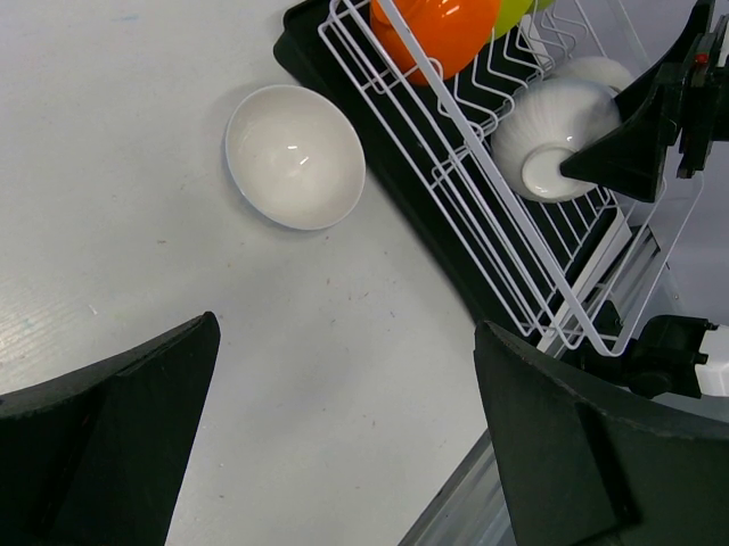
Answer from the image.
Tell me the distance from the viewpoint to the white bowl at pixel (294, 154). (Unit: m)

Roughly 0.397 metres.

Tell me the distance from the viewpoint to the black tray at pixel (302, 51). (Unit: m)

Roughly 0.381 metres.

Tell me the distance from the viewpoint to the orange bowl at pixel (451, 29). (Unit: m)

Roughly 0.339 metres.

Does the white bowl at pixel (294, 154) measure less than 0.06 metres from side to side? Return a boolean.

False

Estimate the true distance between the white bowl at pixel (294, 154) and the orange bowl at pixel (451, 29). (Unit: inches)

Roughly 6.4 inches.

